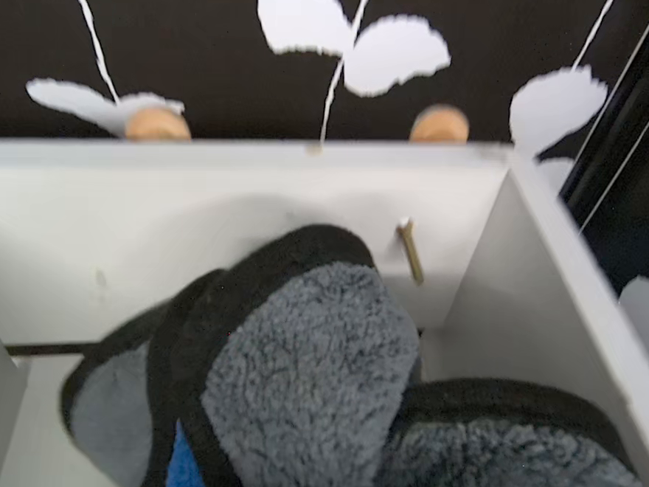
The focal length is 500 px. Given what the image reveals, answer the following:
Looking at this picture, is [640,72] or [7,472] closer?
[7,472]

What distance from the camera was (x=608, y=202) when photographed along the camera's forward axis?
52.7cm

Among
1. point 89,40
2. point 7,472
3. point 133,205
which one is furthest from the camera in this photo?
point 89,40

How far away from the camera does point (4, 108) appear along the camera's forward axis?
15.07 inches

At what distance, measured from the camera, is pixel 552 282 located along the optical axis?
0.139m

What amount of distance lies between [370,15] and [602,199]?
1.072 ft

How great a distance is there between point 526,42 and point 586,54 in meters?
0.062

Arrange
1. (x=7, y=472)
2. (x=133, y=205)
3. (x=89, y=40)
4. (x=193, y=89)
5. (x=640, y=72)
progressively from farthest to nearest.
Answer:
1. (x=640, y=72)
2. (x=193, y=89)
3. (x=89, y=40)
4. (x=7, y=472)
5. (x=133, y=205)

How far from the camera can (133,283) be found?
0.561 ft

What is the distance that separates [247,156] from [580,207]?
50.1cm

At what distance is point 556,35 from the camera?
41.9 centimetres

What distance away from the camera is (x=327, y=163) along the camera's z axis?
0.496 ft

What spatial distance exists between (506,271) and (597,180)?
0.425m

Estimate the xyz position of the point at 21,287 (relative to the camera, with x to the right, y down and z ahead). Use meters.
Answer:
(-0.103, 0.014, 0.167)

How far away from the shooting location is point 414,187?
16.0cm

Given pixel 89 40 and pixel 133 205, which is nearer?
pixel 133 205

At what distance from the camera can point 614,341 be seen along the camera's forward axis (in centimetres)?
12.3

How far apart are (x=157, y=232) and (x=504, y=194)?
113 mm

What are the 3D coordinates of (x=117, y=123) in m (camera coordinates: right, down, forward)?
(-0.172, -0.092, 0.407)

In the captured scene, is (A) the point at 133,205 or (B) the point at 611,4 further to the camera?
(B) the point at 611,4

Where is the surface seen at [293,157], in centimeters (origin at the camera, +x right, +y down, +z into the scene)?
(-1.0, -2.4, 15.1)

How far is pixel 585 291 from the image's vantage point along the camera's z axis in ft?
0.433

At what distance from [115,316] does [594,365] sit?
0.155 metres
